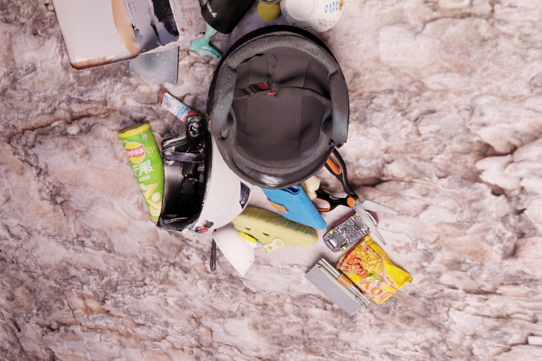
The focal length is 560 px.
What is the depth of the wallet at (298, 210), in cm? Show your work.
Edges: (262, 189), (325, 227)
Real span across the line of sight: about 14.4 cm
Span in pixels = sqrt((325 - 262)^2 + (227 - 189)^2) = 74 px
Distance from the camera = focal length * real span / span in pixels = 560 * 14.4 / 74 = 109.0 cm
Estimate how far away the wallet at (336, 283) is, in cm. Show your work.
Edges: (313, 265), (362, 308)
Real span across the line of sight: about 13.5 cm
Span in pixels = sqrt((362 - 313)^2 + (308 - 265)^2) = 65 px
Distance from the camera = focal length * real span / span in pixels = 560 * 13.5 / 65 = 116.3 cm
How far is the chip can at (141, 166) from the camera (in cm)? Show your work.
Edges: (121, 130), (157, 222)
Real span across the line of sight: about 22.0 cm
Span in pixels = sqrt((157 - 121)^2 + (222 - 130)^2) = 99 px
Distance from the camera = focal length * real span / span in pixels = 560 * 22.0 / 99 = 124.4 cm
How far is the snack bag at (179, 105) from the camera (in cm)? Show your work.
Edges: (160, 89), (196, 115)
Real span across the line of sight: about 9.3 cm
Span in pixels = sqrt((196 - 160)^2 + (115 - 89)^2) = 44 px
Distance from the camera = focal length * real span / span in pixels = 560 * 9.3 / 44 = 118.4 cm
